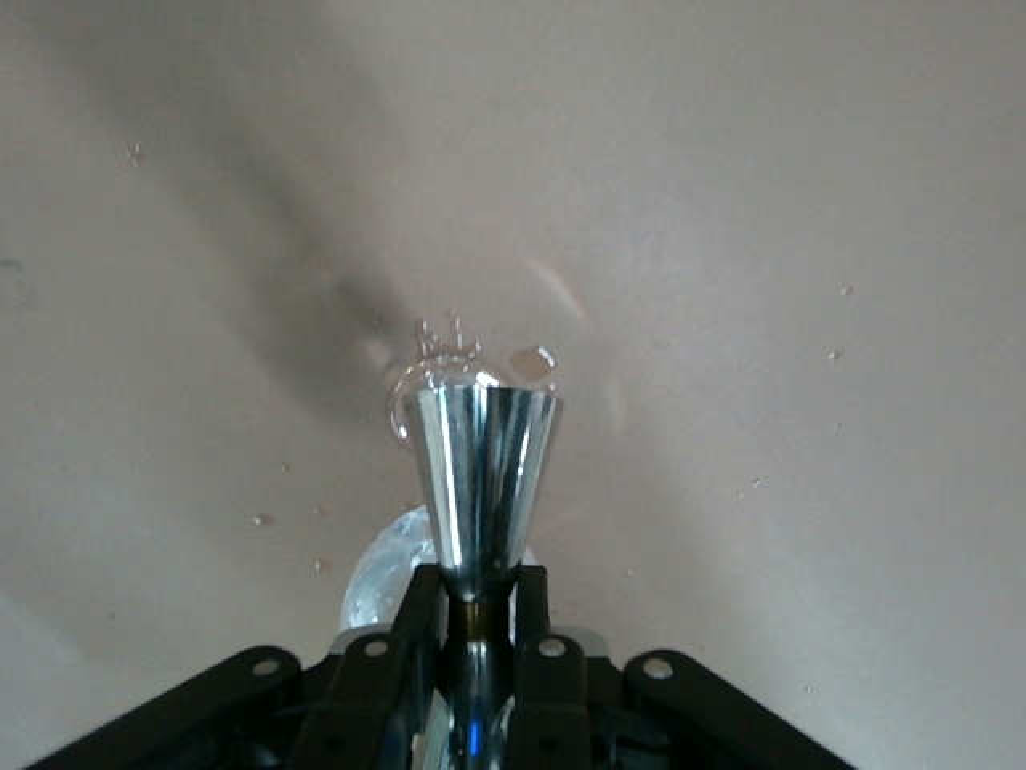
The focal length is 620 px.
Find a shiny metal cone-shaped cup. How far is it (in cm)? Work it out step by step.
Location: (478, 437)
Opposite edges: (463, 599), (486, 387)
Span in pixels = √((486 - 463)² + (599 - 387)²) = 213 px
True span ≈ 5.1 cm
Distance = focal length × true span / span in pixels = 620 × 5.1 / 213 = 14.8 cm
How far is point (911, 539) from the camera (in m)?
0.438
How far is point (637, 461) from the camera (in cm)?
37.9
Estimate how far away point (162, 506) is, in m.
0.366
